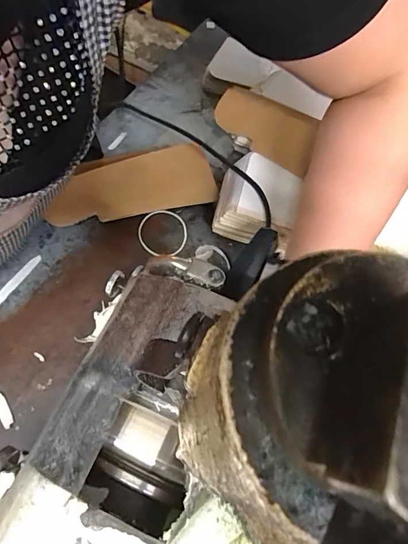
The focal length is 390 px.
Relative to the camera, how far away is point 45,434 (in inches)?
8.70

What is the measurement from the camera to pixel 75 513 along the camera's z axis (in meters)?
0.19

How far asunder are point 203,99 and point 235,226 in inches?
8.52

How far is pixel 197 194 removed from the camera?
409 mm

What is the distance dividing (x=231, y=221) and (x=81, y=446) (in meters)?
0.23

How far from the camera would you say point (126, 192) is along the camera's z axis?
406 mm

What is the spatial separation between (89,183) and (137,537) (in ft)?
1.05

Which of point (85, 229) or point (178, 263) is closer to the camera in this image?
point (178, 263)

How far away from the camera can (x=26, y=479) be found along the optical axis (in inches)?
8.17

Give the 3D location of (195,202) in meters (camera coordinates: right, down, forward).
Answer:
(-0.009, -0.072, 0.407)

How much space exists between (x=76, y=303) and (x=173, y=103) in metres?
0.28

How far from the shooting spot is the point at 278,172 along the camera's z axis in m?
0.38

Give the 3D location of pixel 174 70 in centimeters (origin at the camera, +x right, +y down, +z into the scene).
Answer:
(-3.8, -26.6, 52.1)

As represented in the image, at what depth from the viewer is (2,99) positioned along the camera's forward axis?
18.1 centimetres

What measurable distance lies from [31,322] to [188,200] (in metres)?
0.19

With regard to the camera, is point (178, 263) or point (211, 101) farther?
point (211, 101)

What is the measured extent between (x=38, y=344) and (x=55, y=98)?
23.6cm

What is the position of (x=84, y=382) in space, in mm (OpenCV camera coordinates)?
(-69, 64, 228)

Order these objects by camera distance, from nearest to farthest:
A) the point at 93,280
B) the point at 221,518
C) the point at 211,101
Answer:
the point at 221,518
the point at 93,280
the point at 211,101

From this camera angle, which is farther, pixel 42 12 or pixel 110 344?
pixel 110 344

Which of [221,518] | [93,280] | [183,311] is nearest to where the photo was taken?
[221,518]

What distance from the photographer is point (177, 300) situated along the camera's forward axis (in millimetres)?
242

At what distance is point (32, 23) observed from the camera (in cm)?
16.6
